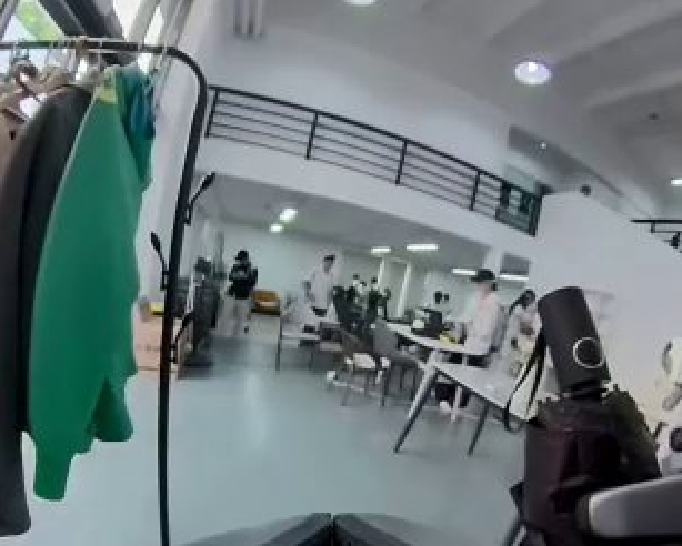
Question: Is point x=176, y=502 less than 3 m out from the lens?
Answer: yes

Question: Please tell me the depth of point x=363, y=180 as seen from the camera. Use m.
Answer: Depth: 5.385 m.

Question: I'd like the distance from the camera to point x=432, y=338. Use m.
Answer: The depth is 3.444 m.

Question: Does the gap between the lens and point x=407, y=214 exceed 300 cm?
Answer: yes

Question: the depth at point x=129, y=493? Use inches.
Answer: It's about 46.0 in away.

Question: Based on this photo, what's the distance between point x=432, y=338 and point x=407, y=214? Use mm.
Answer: Best guess: 2713 mm.

